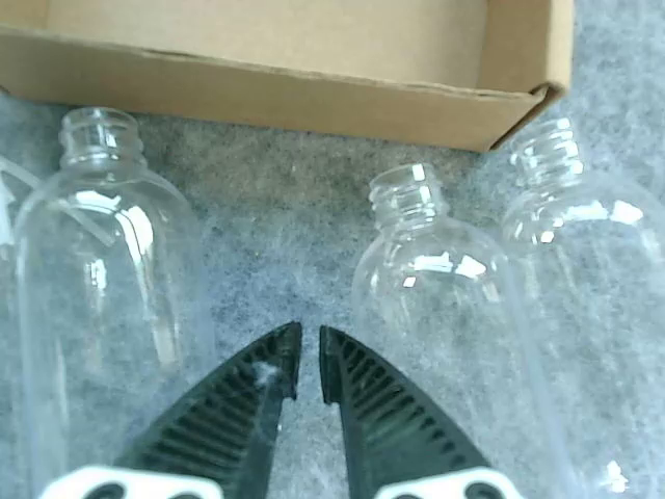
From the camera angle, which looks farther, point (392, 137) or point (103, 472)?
point (392, 137)

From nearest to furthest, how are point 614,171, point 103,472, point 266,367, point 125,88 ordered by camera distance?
point 103,472, point 266,367, point 125,88, point 614,171

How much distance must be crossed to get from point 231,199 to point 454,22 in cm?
9.4

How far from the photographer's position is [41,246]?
136 millimetres

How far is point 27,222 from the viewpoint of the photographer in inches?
5.37

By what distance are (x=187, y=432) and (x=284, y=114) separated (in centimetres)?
8.7

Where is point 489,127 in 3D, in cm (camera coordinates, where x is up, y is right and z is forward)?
(3.4, 4.0, 12.9)

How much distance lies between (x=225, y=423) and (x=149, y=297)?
0.06 metres

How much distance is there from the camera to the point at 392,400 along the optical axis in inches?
3.78

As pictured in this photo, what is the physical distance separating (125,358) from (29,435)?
0.104ft

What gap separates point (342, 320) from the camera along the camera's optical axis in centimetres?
13.8

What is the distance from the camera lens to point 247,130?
0.15m

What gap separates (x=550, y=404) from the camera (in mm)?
138

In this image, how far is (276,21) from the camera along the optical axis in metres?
0.15

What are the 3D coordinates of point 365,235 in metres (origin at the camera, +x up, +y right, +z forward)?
(0.004, 0.006, 0.143)

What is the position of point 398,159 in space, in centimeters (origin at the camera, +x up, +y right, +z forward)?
(2.8, 1.7, 14.7)

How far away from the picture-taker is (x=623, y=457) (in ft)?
0.45

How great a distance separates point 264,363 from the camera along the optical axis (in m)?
0.10

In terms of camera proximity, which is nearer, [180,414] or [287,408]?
[180,414]

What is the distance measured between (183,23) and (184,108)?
0.03 meters

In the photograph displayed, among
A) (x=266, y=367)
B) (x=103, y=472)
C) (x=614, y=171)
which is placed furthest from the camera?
(x=614, y=171)

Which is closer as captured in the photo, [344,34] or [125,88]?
[125,88]

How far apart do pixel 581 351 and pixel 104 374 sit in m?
0.14
